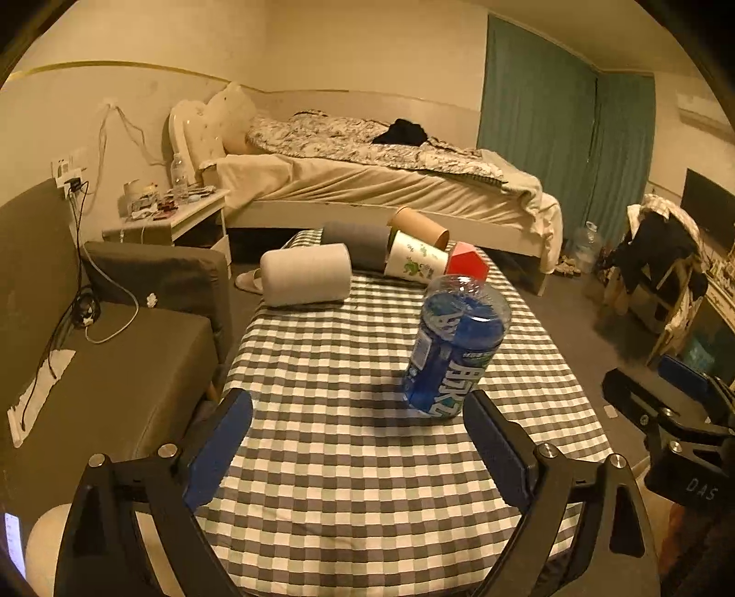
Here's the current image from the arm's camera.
Q: Tell me if point x=219, y=428 is nearer to the camera than 4 in.
A: yep
Q: Is point x=319, y=464 more remote from the camera than point x=418, y=107?
A: nope
Q: Give me the depth of point x=438, y=372.
A: roughly 8.0 in
Q: How far away from the viewer does point x=369, y=160 sit?
A: roughly 47.5 in
Q: how far is it point x=375, y=137 to point x=319, y=464
A: roughly 74.2 in
Q: How far is point x=375, y=137 from me, looking through this camera?
A: roughly 62.2 in
Q: Checking: how far is point x=420, y=488 from my camera right now?
A: roughly 7.0 in
